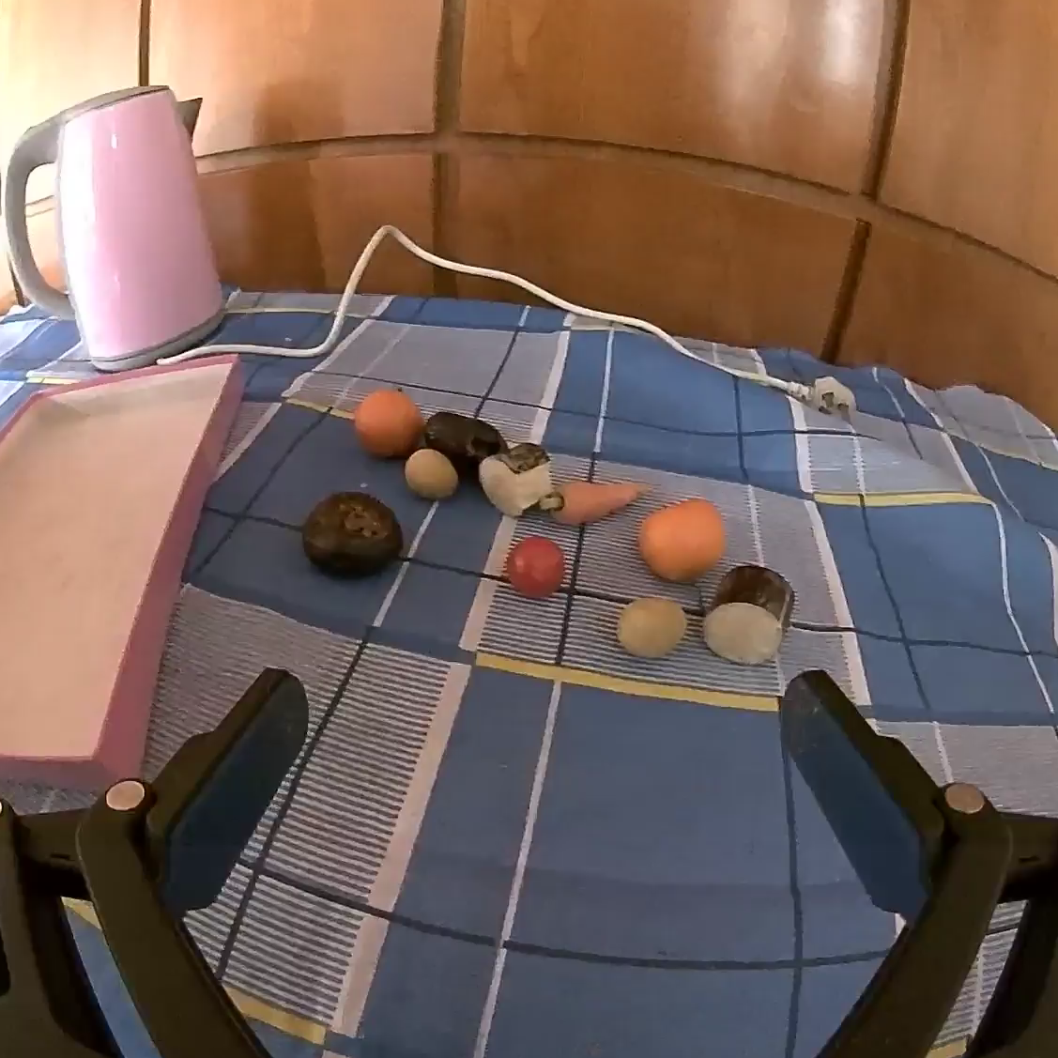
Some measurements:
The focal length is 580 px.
For the pink kettle at (135, 251) to be centred across the width of the image, it must move to the right.
toward the pink tray at (52, 559), the camera-relative depth direction for the pink kettle at (135, 251): closer
Measured along the camera's axes, the move that sends the pink kettle at (135, 251) to where the cherry tomato at (537, 564) is comes to 33 centimetres right, 23 centimetres down and 11 centimetres back.
Relative to the cherry tomato at (537, 564), the pink tray at (52, 559) is on the left in the image.
The vertical direction in the picture that takes the pink kettle at (135, 251) to the pink tray at (52, 559) is down.
